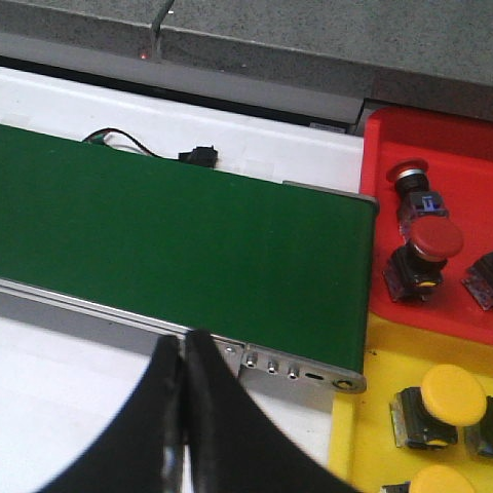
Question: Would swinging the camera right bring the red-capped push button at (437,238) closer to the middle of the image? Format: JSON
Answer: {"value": "yes"}

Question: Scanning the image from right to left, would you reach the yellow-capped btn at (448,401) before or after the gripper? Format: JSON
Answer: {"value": "before"}

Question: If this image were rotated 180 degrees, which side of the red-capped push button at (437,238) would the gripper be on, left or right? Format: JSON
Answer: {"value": "right"}

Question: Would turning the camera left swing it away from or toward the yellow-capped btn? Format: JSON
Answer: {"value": "away from"}

